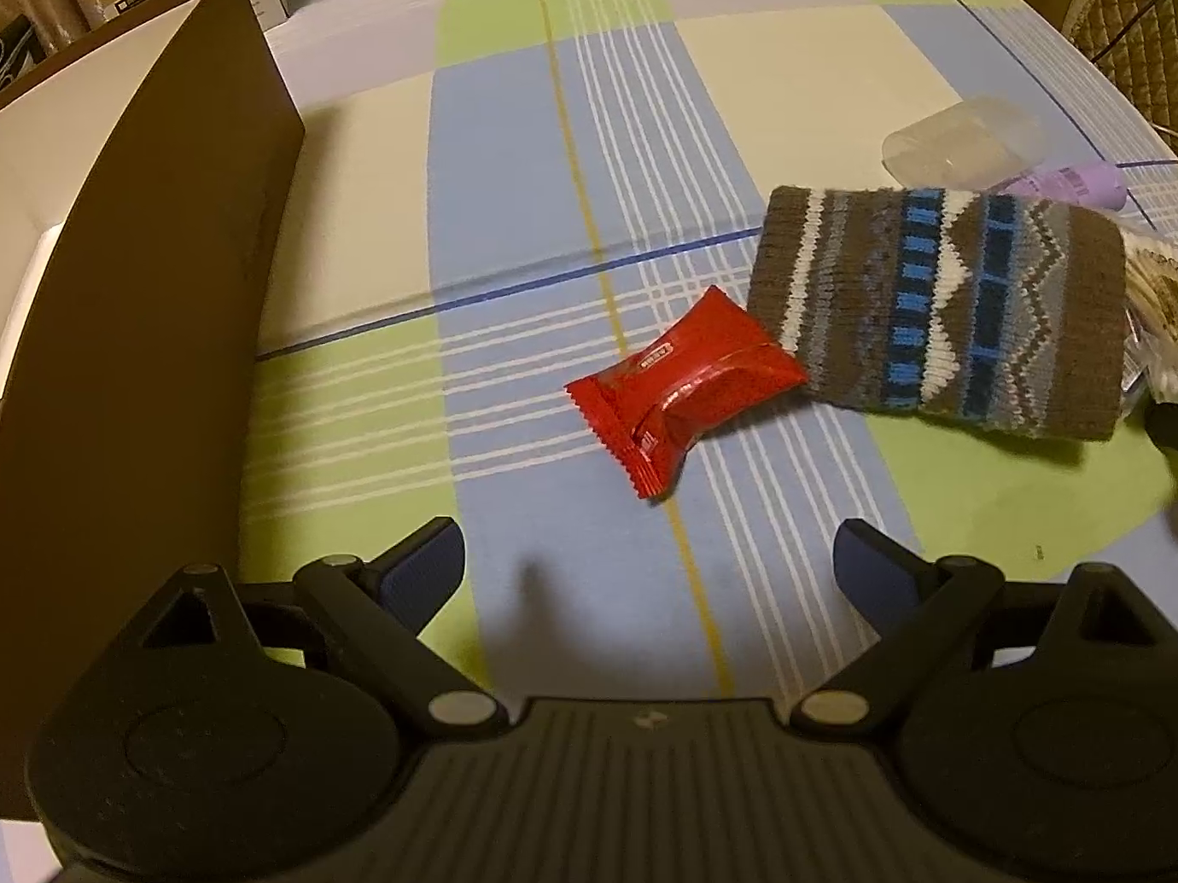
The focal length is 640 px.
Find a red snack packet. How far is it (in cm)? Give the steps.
Location: (685, 393)
Edge pixels: (606, 448), (768, 332)
Size in the image = sqrt((768 - 606)**2 + (448 - 332)**2) = 199 px
Physical size ~ 6.6 cm
Distance = focal length * physical size / size in the image = 640 * 6.6 / 199 = 21.2 cm
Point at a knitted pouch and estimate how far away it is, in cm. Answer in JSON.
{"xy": [941, 308], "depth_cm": 19.8}
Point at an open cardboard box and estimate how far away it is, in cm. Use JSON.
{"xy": [147, 308], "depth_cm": 15.9}
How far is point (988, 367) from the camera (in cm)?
18.6
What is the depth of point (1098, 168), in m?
0.246
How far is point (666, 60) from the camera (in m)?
0.321
